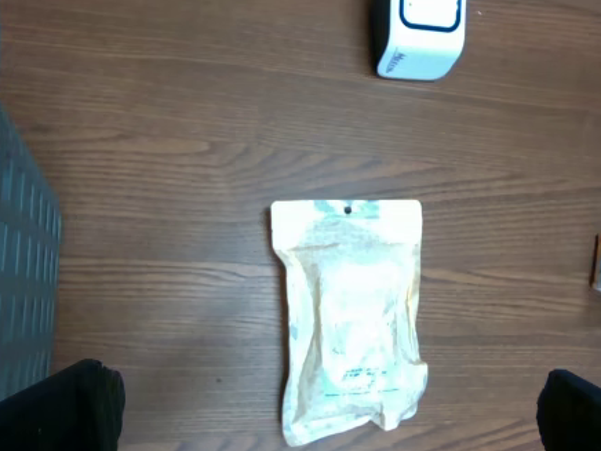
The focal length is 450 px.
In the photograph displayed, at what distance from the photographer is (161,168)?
447 millimetres

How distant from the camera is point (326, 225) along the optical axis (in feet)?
1.477

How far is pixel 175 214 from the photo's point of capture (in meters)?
0.442

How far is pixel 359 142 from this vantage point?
498 mm

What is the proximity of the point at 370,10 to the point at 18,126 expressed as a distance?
397 mm

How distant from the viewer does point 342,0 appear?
1.731 feet

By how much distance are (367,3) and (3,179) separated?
0.451 metres

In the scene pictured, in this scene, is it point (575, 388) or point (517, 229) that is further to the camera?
point (517, 229)

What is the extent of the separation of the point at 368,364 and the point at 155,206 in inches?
10.02

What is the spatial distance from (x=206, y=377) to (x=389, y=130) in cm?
32.6

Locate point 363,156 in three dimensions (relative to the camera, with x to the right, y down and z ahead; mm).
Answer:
(70, -76, 496)

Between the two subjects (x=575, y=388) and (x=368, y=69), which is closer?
(x=575, y=388)

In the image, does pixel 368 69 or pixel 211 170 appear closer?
pixel 211 170

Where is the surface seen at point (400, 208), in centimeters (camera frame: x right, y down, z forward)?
(10.4, -1.7, 46.1)

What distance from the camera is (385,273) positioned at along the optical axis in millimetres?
442

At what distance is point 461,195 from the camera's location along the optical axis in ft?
1.685

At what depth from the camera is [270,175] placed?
469 mm

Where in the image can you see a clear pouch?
(352, 317)
